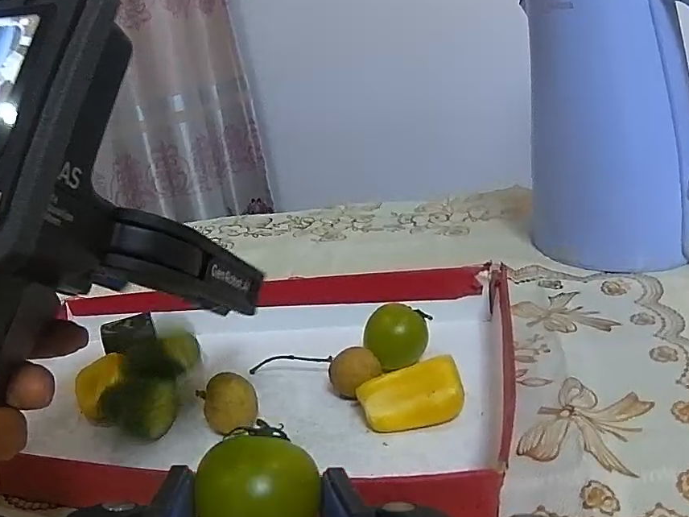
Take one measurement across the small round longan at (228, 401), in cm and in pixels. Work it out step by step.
Actual span ≈ 2.8 cm
Endpoints: (203, 411), (255, 392)
Span in pixels = √((255 − 203)² + (411 − 392)²) = 55 px
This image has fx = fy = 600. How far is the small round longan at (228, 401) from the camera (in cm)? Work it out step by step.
Distance from the camera = focal length × actual span / span in pixels = 600 × 2.8 / 55 = 30.5 cm
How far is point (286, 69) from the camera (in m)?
1.322
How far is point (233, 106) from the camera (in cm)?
142.3
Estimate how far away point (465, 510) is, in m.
0.195
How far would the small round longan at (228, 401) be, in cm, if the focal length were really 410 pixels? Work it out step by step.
Distance from the camera = focal length × actual span / span in pixels = 410 × 2.8 / 55 = 20.9 cm
